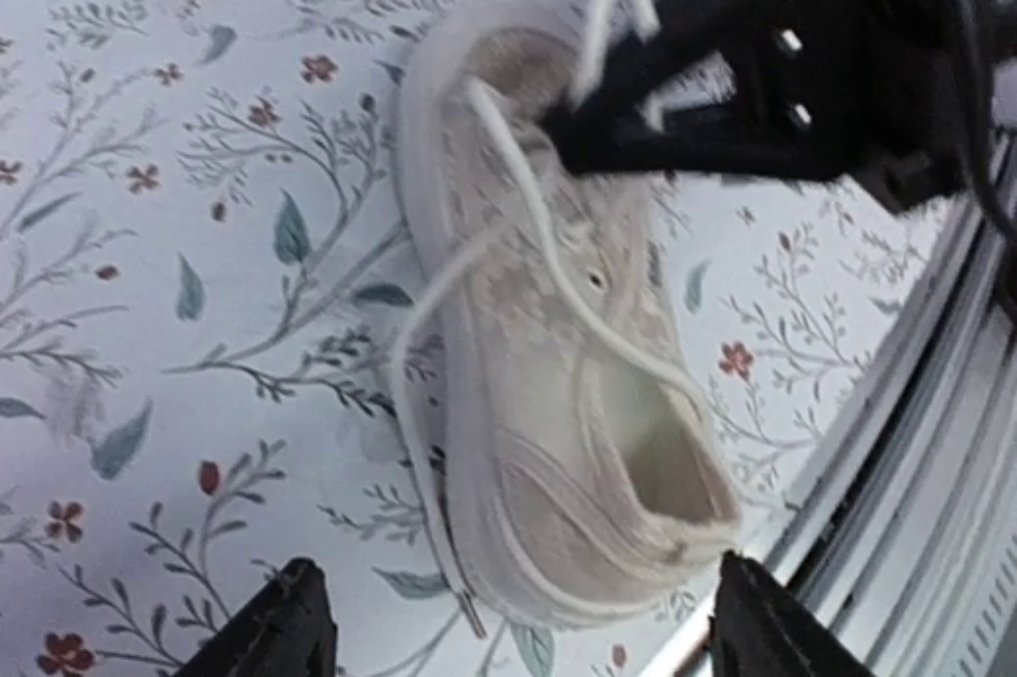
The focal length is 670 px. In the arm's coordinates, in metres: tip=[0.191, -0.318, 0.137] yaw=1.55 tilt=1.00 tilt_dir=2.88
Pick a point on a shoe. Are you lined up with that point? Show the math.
Shoe: pixel (589, 488)
Where the gripper would land if lowered straight down: (388, 592)
Gap right in the picture ≈ 0.038 m
Gap up in the picture ≈ 0.028 m
Picture right, in the arm's axes = (cos(yaw), sin(yaw)) = (cos(1.55), sin(1.55)) = (0.021, 1.000)
Picture up, in the arm's axes = (-sin(yaw), cos(yaw)) = (-1.000, 0.021)
Move = gap right × picture right + gap up × picture up = 0.038 × (0.021, 1.000) + 0.028 × (-1.000, 0.021) = (-0.027, 0.039) m
New position = tip + move = (0.191, -0.318) + (-0.027, 0.039) = (0.164, -0.279) m
Distance to move = √((-0.027)² + 0.039²) = 0.047 m
Lined up (within 0.02 m)? 0.047 ≥ 0.02, so no
